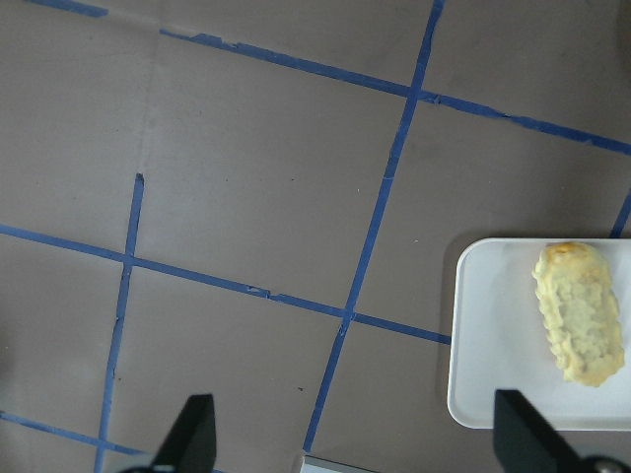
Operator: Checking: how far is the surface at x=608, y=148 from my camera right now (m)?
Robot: About 0.441 metres
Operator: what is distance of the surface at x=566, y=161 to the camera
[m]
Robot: About 0.446 metres
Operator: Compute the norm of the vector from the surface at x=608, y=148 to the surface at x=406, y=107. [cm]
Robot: About 19.9 centimetres
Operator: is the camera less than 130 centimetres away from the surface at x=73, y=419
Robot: Yes
